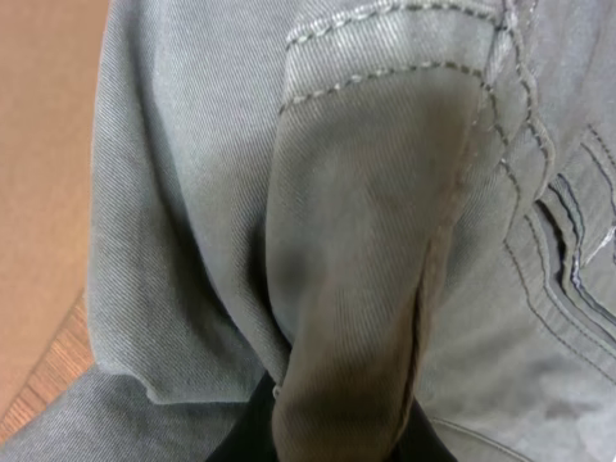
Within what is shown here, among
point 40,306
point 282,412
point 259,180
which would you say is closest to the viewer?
point 282,412

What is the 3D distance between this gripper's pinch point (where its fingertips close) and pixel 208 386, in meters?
0.035

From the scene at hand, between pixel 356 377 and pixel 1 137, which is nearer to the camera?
pixel 356 377

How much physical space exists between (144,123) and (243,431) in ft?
0.238

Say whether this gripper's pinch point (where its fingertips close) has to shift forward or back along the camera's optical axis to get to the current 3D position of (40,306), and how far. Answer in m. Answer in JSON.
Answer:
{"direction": "forward", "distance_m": 0.323}

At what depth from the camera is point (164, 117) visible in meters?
0.098

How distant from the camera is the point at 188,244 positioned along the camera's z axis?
10.6 centimetres

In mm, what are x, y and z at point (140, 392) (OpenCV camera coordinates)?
(-43, 41, 109)

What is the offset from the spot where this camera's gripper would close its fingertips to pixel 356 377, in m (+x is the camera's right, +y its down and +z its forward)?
(0.003, -0.008, -0.021)

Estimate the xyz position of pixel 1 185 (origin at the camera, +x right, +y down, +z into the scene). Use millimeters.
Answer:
(-241, -36, 344)

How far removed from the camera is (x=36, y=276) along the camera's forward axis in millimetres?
401

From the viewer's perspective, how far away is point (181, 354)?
105 mm

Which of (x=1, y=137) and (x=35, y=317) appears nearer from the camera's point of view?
(x=1, y=137)

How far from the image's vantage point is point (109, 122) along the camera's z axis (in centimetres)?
9.9

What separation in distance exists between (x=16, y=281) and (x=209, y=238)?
37.8 centimetres

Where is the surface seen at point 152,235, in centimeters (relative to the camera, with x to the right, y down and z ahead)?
(-3.7, 0.1, 10.1)

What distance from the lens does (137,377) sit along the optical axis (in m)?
0.103

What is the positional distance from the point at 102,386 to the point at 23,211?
322mm

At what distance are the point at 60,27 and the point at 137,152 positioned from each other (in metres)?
0.301

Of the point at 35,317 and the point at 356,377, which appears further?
the point at 35,317

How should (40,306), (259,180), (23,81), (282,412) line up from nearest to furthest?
(282,412) → (259,180) → (23,81) → (40,306)

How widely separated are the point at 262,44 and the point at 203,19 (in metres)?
0.014

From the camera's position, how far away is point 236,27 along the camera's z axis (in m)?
0.089

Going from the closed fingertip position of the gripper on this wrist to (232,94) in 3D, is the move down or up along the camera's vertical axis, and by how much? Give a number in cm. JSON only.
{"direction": "up", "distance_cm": 6.4}

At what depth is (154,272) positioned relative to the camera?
101 millimetres

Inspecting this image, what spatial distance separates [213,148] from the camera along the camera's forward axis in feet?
0.311

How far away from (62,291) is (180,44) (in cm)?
41.0
